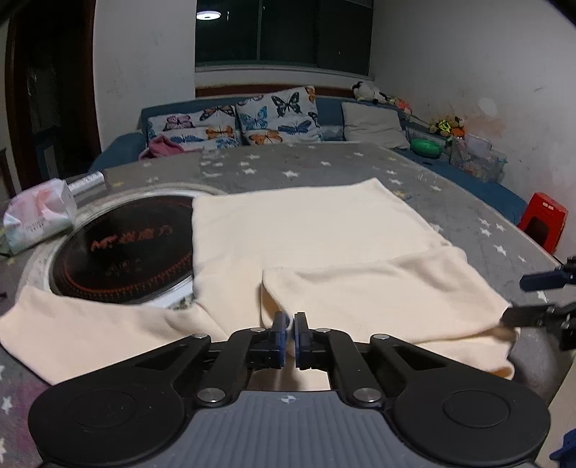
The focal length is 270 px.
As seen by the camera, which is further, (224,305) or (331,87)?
(331,87)

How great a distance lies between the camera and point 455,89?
64.66 inches

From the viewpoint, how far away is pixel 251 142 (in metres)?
1.683

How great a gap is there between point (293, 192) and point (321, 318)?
226 mm

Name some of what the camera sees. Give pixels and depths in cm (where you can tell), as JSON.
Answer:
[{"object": "cream shirt", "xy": [309, 230], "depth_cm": 28.5}, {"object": "soft tissue pack", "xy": [40, 216]}, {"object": "round black cooktop", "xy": [119, 248], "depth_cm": 26.0}]

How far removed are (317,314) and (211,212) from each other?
193 millimetres

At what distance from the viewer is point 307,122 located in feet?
5.863

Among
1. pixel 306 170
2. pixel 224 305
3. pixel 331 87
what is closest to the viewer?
pixel 224 305

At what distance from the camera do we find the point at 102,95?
1283mm

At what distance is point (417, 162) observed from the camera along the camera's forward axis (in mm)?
1658

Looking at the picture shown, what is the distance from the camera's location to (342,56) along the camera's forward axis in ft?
7.729

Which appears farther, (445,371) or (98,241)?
(98,241)

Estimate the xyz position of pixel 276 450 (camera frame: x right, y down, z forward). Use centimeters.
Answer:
(-0.3, 3.9, 4.2)

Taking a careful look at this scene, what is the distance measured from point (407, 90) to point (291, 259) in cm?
279.3

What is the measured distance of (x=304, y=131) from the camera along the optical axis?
1.791 meters

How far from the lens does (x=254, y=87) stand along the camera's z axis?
1.910 metres

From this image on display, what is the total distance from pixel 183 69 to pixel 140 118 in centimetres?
46.9

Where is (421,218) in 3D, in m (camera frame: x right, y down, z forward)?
(0.171, -0.046, 0.315)
